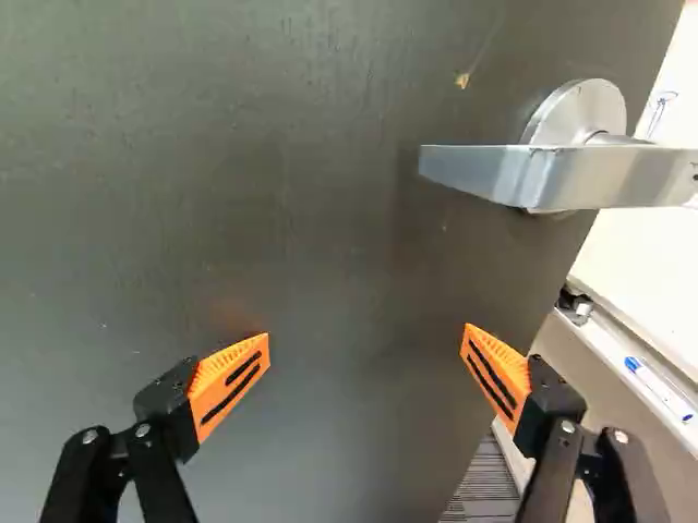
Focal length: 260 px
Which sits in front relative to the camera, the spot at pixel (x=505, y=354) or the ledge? the spot at pixel (x=505, y=354)
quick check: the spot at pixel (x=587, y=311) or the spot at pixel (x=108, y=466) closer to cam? the spot at pixel (x=108, y=466)
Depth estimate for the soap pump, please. The camera can't see the soap pump from here.
